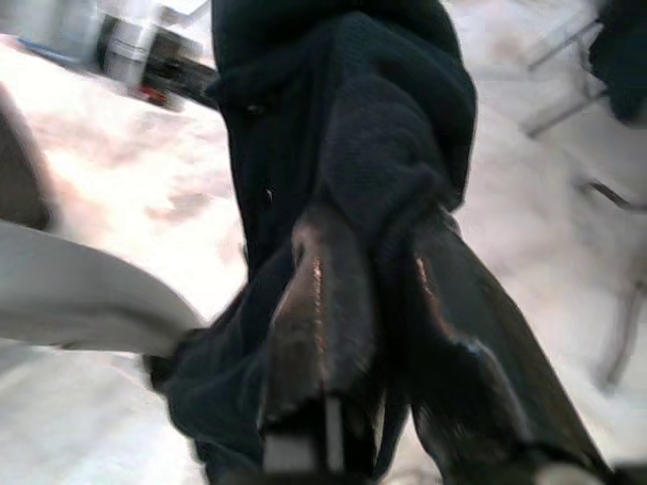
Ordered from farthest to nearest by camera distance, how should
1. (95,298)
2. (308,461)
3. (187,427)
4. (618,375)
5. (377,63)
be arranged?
1. (618,375)
2. (95,298)
3. (187,427)
4. (377,63)
5. (308,461)

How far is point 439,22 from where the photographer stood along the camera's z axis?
0.125 metres

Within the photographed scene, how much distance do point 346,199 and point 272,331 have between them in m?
0.027

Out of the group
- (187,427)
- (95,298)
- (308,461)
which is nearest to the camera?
(308,461)

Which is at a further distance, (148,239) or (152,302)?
(148,239)

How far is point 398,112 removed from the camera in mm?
87

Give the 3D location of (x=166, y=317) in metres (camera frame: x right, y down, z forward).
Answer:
(-0.155, 0.079, 0.397)

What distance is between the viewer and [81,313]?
319 millimetres

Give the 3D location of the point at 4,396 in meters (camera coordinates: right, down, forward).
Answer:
(-0.669, 0.334, 0.847)

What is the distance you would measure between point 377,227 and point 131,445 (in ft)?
3.147

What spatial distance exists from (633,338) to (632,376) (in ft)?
0.273

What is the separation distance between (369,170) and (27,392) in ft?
3.466

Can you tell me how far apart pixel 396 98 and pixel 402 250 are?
0.139 ft

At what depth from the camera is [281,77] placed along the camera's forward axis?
0.134 meters

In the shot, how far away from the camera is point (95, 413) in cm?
84.3

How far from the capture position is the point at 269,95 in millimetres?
142

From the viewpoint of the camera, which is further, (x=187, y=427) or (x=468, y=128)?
(x=187, y=427)

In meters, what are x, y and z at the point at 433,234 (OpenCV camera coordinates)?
(0.018, 0.000, 0.066)

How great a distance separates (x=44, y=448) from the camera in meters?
0.806

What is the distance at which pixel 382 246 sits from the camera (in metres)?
0.068

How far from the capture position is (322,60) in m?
0.109

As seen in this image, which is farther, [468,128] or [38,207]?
[38,207]

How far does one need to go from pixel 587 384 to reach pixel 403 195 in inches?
38.92
